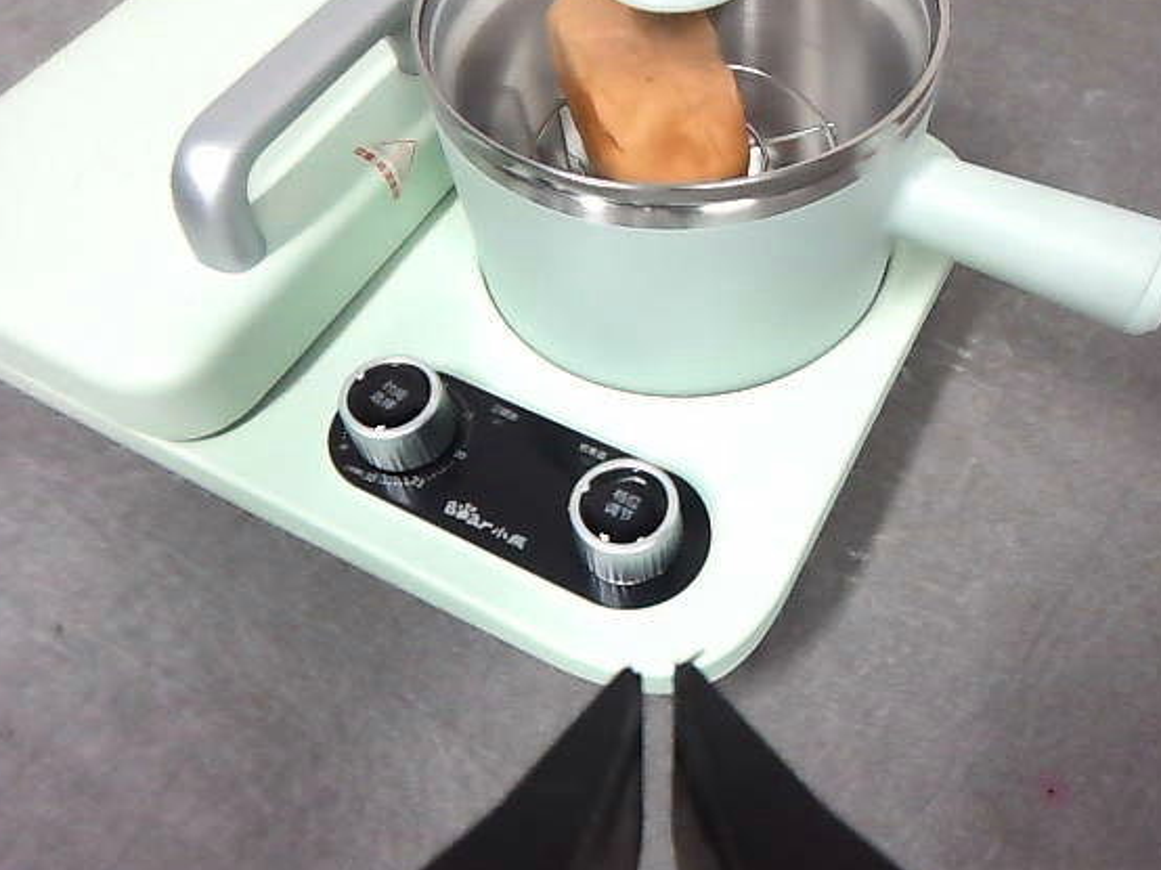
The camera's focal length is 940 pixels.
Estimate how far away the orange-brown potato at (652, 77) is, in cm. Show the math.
Real span ≈ 4.8 cm
Opposite edges: (571, 107), (719, 53)
Apparent span = √((719 − 571)² + (107 − 53)²) = 158 px
Depth = focal length × real span / apparent span = 940 × 4.8 / 158 = 28.6 cm
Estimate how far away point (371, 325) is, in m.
0.341
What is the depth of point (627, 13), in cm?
28.9
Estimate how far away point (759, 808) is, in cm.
8.5
